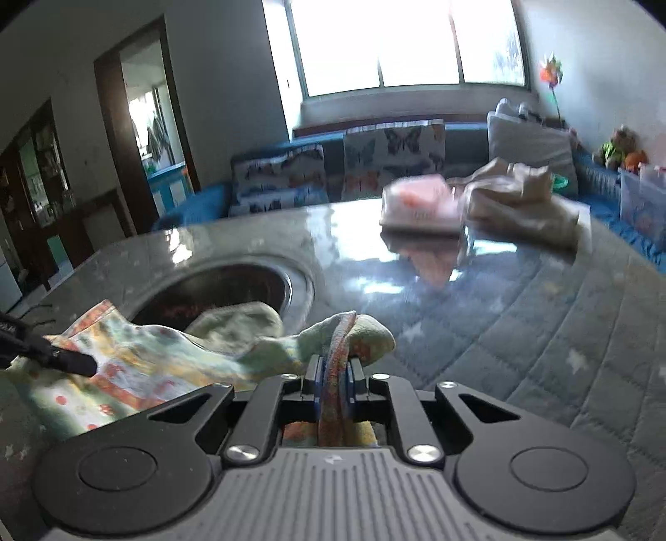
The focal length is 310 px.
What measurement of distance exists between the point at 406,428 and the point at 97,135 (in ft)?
10.675

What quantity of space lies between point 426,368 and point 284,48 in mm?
2599

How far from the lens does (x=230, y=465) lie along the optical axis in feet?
0.172

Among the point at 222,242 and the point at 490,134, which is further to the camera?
the point at 490,134

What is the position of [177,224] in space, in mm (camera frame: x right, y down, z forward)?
(-795, -327, 1425)

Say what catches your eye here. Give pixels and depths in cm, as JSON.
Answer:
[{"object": "grey star-quilted table", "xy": [540, 333], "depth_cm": 22.2}, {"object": "folded pink garment", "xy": [420, 200], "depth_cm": 41.3}]

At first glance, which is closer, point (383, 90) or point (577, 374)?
point (577, 374)

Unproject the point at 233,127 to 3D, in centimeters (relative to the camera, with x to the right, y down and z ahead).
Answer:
(-70.2, -113.0, 190.4)

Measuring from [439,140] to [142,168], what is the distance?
2.602m

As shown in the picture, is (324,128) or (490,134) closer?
(490,134)

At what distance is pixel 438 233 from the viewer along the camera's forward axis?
1.350ft

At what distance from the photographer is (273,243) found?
0.488 m

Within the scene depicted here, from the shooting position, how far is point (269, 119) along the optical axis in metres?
1.864

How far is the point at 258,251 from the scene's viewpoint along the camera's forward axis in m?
0.472

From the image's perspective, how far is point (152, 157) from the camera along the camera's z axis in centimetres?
334.8

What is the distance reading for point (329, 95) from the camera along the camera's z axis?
2315mm

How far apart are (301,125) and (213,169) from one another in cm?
80.3

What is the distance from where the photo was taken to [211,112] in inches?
72.98
